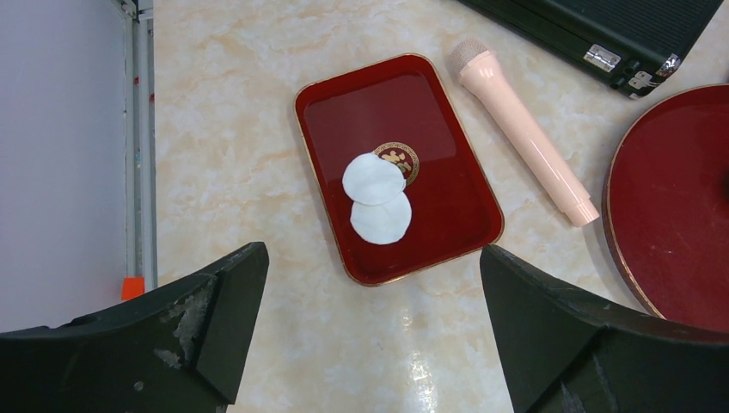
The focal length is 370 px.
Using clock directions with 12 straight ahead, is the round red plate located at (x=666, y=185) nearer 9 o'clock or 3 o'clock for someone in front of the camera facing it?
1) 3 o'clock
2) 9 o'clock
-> 2
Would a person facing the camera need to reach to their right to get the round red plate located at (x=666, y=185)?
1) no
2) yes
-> 1
